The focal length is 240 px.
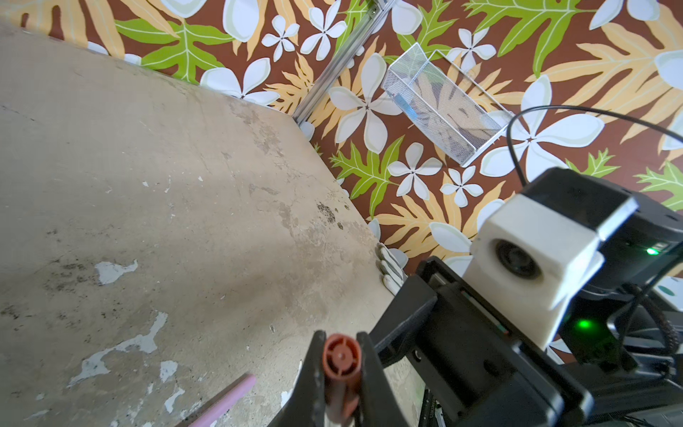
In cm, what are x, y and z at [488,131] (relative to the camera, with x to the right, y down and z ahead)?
(36.0, -18.0, 57.7)

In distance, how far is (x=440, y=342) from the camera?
0.501 feet

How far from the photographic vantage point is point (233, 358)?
247 millimetres

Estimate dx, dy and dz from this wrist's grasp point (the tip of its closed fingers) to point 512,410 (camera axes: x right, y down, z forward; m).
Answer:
(0.077, 0.033, 0.011)

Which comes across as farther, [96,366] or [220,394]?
[220,394]

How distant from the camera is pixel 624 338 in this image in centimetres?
17.6

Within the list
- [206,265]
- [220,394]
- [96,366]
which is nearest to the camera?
[96,366]

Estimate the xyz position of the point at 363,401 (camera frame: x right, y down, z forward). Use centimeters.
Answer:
(0.6, 4.8, 6.5)

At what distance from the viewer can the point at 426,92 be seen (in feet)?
2.086

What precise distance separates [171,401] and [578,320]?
1.117 ft

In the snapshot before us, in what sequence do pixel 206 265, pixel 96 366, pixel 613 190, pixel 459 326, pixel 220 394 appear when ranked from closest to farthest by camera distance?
pixel 613 190
pixel 459 326
pixel 96 366
pixel 220 394
pixel 206 265

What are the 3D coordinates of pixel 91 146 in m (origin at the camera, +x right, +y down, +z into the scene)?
(-0.280, -0.068, 0.269)

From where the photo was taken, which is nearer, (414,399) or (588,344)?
(588,344)

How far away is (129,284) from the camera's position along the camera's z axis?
22.2 cm

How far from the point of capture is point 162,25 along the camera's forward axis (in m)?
0.409

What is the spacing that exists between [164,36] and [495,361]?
2.004ft

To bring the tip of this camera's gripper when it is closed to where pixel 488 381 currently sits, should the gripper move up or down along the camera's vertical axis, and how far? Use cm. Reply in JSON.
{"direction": "down", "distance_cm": 3.5}

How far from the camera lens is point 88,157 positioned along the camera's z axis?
261 millimetres

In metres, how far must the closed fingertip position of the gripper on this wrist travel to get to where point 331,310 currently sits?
0.308

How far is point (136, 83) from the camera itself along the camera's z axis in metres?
0.373

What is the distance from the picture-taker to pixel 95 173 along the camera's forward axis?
0.840 feet

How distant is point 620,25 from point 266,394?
832 millimetres

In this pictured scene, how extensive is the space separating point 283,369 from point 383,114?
639mm

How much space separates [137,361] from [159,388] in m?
0.028

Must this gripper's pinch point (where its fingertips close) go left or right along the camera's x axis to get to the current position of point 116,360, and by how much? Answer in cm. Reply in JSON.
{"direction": "left", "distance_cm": 17.6}

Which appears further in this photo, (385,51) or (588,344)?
(385,51)

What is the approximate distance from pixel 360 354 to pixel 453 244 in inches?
25.53
